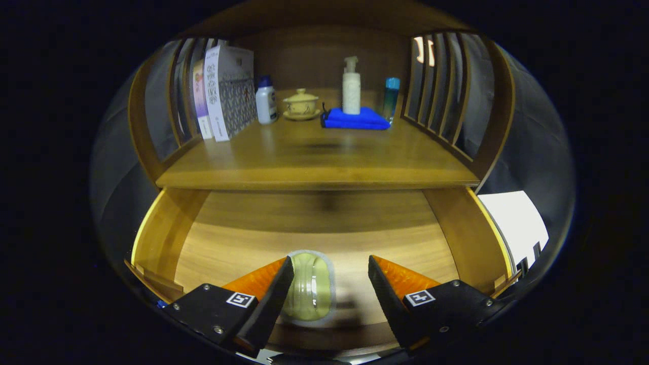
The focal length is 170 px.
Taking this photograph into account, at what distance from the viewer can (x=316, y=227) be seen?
262 millimetres

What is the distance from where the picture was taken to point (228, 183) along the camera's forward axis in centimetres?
17.2

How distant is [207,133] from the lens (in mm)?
277

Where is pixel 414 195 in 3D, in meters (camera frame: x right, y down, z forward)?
(0.182, 0.017, 0.320)

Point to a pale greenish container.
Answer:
(310, 284)

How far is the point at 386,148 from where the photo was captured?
24.1 cm

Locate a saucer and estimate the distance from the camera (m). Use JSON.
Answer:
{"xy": [301, 117], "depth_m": 0.328}

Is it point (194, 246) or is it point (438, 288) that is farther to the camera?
point (194, 246)

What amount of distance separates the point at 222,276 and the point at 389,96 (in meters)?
0.523

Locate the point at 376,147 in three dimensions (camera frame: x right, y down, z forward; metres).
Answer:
(0.074, -0.073, 0.242)

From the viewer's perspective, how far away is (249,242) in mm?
232

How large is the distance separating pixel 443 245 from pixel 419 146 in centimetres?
20.9

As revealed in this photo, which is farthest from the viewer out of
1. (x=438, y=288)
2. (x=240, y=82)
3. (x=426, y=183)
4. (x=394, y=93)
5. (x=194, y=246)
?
(x=394, y=93)

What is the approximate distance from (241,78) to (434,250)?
0.543 meters

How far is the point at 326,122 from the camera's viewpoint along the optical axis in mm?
301

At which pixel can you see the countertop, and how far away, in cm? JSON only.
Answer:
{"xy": [314, 162], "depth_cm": 20.2}

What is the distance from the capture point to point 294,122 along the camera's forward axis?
1.102ft

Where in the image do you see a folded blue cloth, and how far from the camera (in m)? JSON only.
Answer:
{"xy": [358, 120], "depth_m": 0.306}

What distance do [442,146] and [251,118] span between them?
17.39 inches

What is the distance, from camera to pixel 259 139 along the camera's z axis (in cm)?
26.2

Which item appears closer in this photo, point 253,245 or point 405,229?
point 253,245
